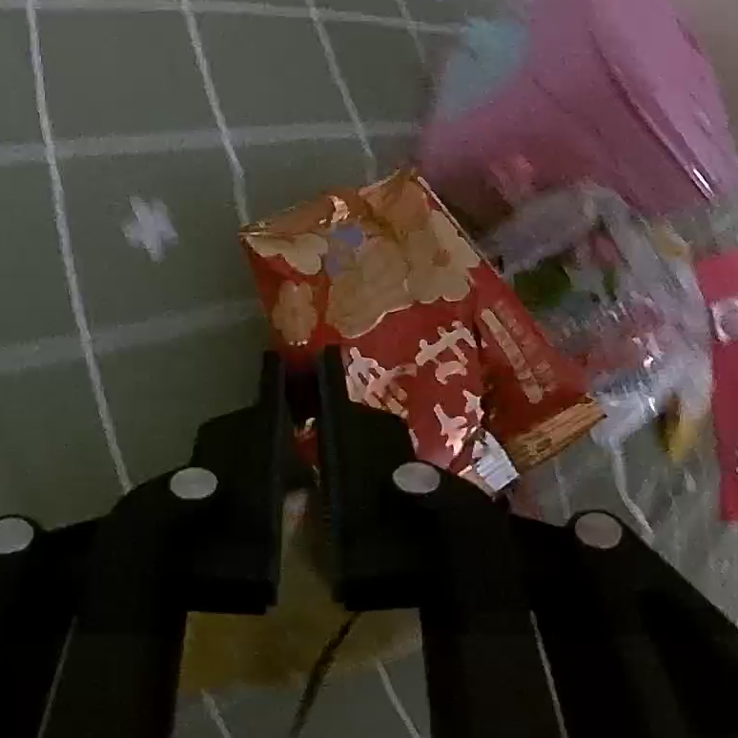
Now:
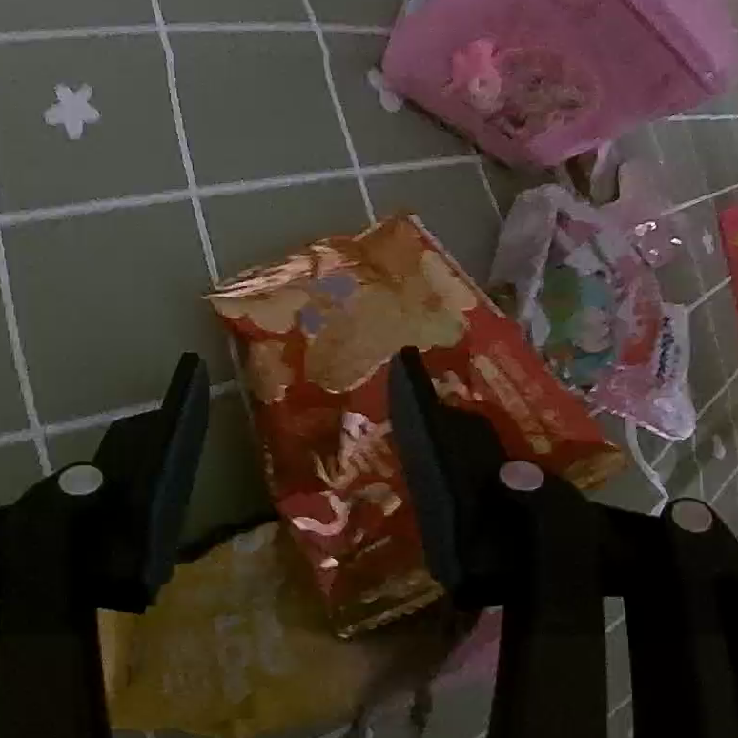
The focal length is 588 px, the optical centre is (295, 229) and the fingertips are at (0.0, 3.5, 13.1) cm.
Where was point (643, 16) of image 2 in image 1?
[673, 156]
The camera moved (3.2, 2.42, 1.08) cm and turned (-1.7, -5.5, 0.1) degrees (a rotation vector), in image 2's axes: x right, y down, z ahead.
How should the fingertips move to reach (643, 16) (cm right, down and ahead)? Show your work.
In image 1: (673, 156)
Lens distortion: too large to triangulate
Estimated depth ≈ 11.1 cm
Right of the camera ≈ 8.0 cm
Down from the camera ≈ -4.9 cm
Offset = (right, down, depth) - fingertips = (8.0, -4.9, 11.1) - (0.0, 3.5, 13.1) = (8.0, -8.4, -2.0) cm
Would the fingertips close on that exact spot? no
